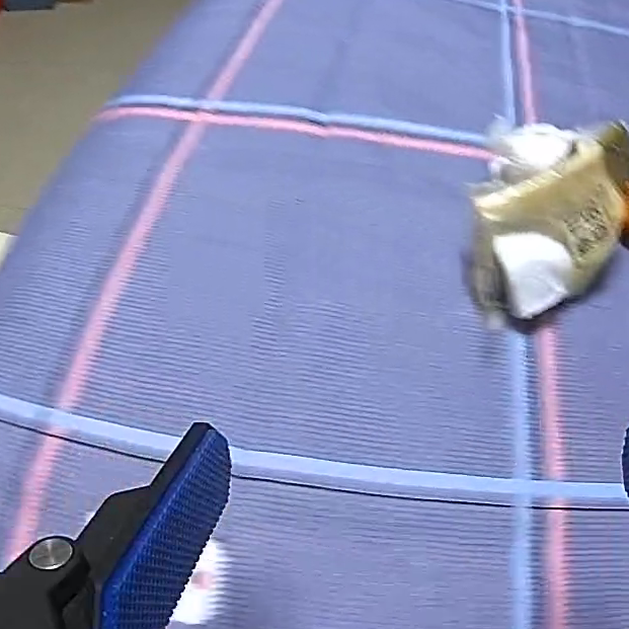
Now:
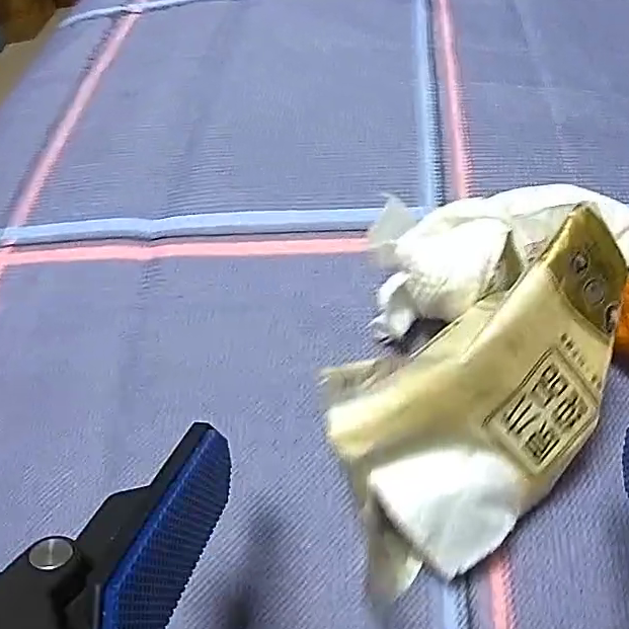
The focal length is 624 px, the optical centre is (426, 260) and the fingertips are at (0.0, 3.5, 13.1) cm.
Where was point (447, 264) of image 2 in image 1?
[534, 155]
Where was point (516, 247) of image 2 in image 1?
[577, 146]
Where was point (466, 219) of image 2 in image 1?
[545, 133]
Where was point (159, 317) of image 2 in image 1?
[332, 169]
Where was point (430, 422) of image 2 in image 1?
[531, 213]
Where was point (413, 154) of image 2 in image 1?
[501, 111]
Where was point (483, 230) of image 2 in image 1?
[555, 141]
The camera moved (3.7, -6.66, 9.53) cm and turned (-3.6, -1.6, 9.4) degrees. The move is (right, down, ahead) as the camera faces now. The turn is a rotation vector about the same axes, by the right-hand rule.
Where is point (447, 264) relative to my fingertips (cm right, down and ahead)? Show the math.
Same point in image 1: (534, 155)
Lens distortion: small
Corrected for the turn = (534, 155) rotated by (3.6, 1.6, -9.4) degrees = (531, 96)
Parallax in y = 96 - 264 = -168 px
Pixels from centre = 96 - 260 = -164 px
Depth = (focal length · move down - pixels from centre · move ahead) / parallax = (624 · (-6.66) - (-164) · 9.53) / (-168) = (-4155.84 - (-1562.92)) / (-168) = -2592.92 / (-168) = 15.4 cm
Right of the camera = (x - centre x) · depth / focal length = (447 - 426) · 15.4 / 624 = 0.5 cm
Down from the camera = (y - centre y) · depth / focal length = (264 - 260) · 15.4 / 624 = 0.1 cm
From the fingertips = (right, down, depth) - fingertips = (0.5, 0.1, 15.4) - (0.0, 3.5, 13.1) = (0.5, -3.4, 2.3) cm
Would closing now pinch that exact spot? no
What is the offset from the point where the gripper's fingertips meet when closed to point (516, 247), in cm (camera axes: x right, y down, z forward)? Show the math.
Same point in image 1: (577, 146)
Lens distortion: small
Corrected for the turn = (577, 146) rotated by (3.6, 1.6, -9.4) degrees = (573, 79)
Parallax in y = 79 - 247 = -168 px
Pixels from centre = 79 - 260 = -181 px
Depth = (focal length · move down - pixels from centre · move ahead) / parallax = (624 · (-6.66) - (-181) · 9.53) / (-168) = (-4155.84 - (-1724.93)) / (-168) = -2430.91 / (-168) = 14.5 cm
Right of the camera = (x - centre x) · depth / focal length = (516 - 426) · 14.5 / 624 = 2.1 cm
Down from the camera = (y - centre y) · depth / focal length = (247 - 260) · 14.5 / 624 = -0.3 cm
From the fingertips = (right, down, depth) - fingertips = (2.1, -0.3, 14.5) - (0.0, 3.5, 13.1) = (2.1, -3.8, 1.4) cm
Would closing now pinch that exact spot? no
